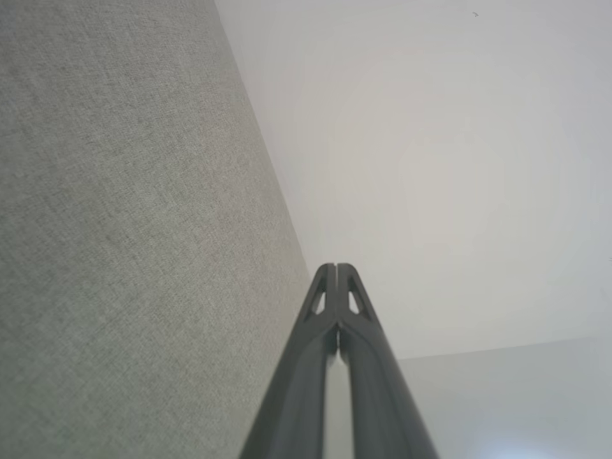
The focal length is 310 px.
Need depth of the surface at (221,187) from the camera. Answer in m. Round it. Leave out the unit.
0.28
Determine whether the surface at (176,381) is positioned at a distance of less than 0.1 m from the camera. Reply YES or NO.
NO
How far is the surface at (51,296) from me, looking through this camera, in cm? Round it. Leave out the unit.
15
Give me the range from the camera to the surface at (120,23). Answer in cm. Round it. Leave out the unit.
21
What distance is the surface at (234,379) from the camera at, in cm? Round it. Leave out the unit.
25
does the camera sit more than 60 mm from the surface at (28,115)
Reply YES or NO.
YES
